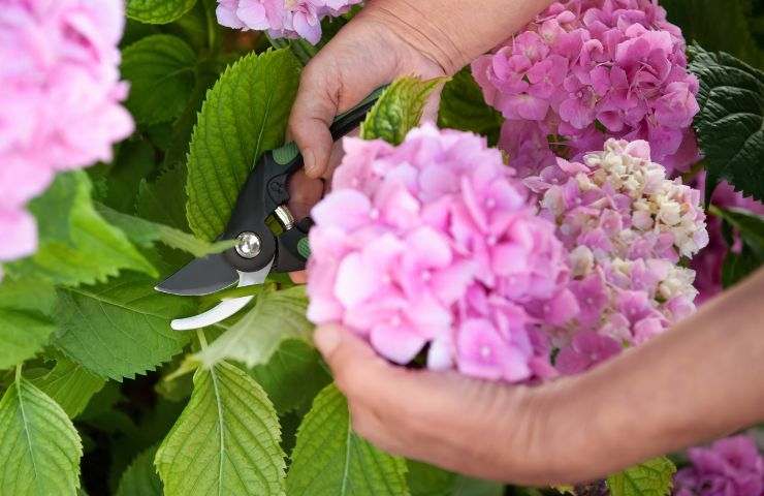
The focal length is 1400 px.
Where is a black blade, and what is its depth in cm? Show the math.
Pixel: (200, 277)
Edges: (155, 288), (234, 270)
Apparent size = sqrt((234 - 155)**2 + (288 - 270)**2) = 81 px
Real size ~ 4.9 cm
Depth = focal length * real size / apparent size = 1400 * 4.9 / 81 = 84.7 cm
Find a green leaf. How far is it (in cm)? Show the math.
Pixel: (237, 134)
Edges: (192, 229), (279, 50)
Apparent size = sqrt((279 - 192)**2 + (229 - 50)**2) = 199 px
Real size ~ 12.7 cm
Depth = focal length * real size / apparent size = 1400 * 12.7 / 199 = 89.3 cm
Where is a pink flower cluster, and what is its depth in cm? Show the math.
Pixel: (436, 255)
Edges: (335, 175), (549, 367)
Apparent size = sqrt((549 - 335)**2 + (367 - 175)**2) = 288 px
Real size ~ 14.0 cm
Depth = focal length * real size / apparent size = 1400 * 14.0 / 288 = 68.1 cm
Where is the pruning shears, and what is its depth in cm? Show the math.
Pixel: (256, 233)
Edges: (182, 330), (380, 88)
Apparent size = sqrt((380 - 182)**2 + (330 - 88)**2) = 313 px
Real size ~ 18.9 cm
Depth = focal length * real size / apparent size = 1400 * 18.9 / 313 = 84.5 cm
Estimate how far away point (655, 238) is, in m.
0.824
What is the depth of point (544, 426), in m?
0.671
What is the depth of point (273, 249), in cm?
84.2
